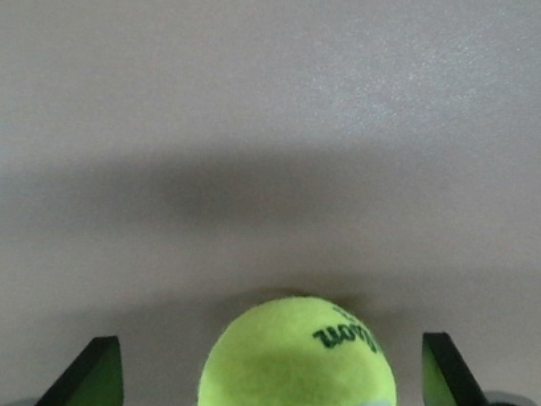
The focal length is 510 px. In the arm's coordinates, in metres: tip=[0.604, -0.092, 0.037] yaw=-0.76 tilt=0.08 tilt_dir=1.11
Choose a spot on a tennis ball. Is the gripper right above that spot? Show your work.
Tennis ball: at (298, 390)
Where the gripper would land: (272, 344)
Error right in the image: about 0.010 m
Error up in the image: about -0.006 m
Image right, in the arm's axes = (cos(yaw), sin(yaw)) = (cos(-0.76), sin(-0.76)) = (0.725, -0.689)
Image up, in the arm's axes = (-sin(yaw), cos(yaw)) = (0.689, 0.725)
Move = error right * image right + error up * image up = 0.010 * (0.725, -0.689) + (-0.006) * (0.689, 0.725) = (0.003, -0.011) m
Goal = tip + move = (0.604, -0.092) + (0.003, -0.011) = (0.607, -0.103) m
Distance to move = sqrt(0.003^2 + (-0.011)^2) = 0.011 m
Lined up (within 0.02 m)? 0.011 < 0.02, so yes
